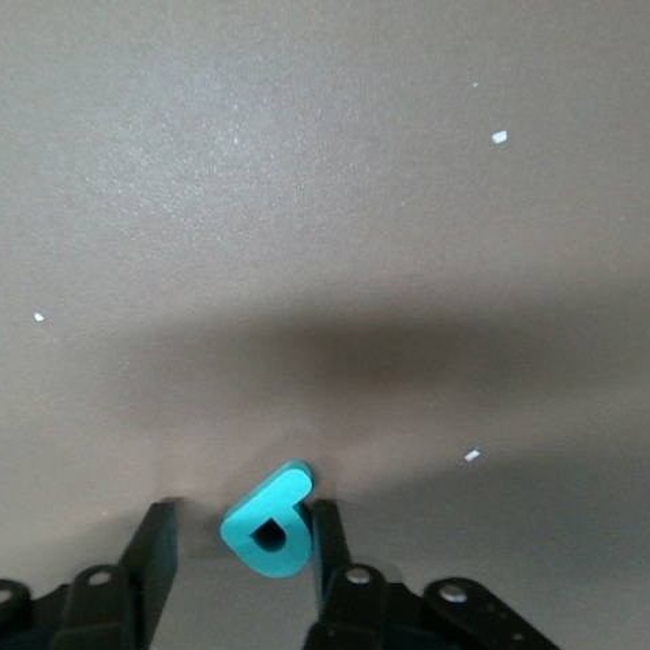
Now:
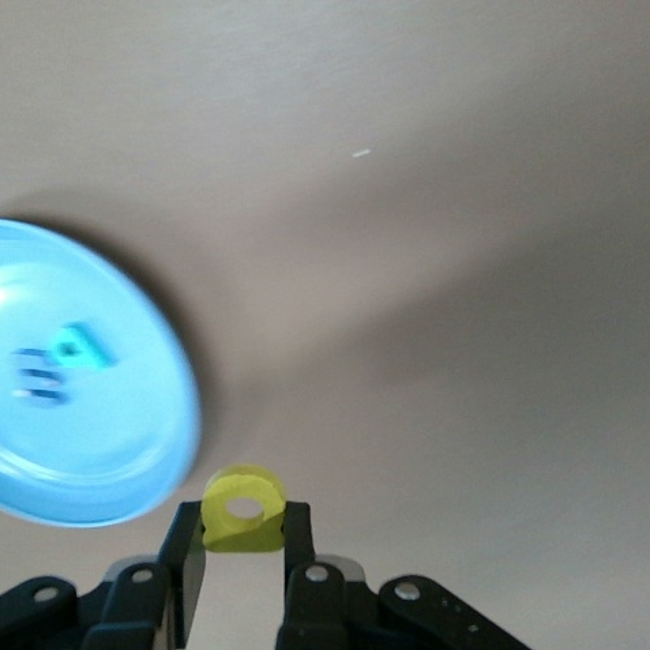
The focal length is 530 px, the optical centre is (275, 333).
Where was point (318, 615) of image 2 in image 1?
on the gripper
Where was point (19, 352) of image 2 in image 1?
out of view
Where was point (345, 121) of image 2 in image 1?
[17, 275]
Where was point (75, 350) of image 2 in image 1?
out of view
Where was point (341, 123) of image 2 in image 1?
[11, 275]
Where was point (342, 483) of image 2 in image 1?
out of view
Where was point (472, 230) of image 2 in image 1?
[182, 481]
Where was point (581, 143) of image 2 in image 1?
[345, 393]
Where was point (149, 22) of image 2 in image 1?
out of view
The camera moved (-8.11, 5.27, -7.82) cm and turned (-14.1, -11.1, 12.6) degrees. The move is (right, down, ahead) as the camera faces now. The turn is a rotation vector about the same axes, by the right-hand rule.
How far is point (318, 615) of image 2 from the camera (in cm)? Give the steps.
Match in image 1: it moves with the camera, so can't triangulate
Depth: about 9.9 cm
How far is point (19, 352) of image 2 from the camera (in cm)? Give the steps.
Match in image 1: out of view, so can't triangulate
Depth: about 30.9 cm
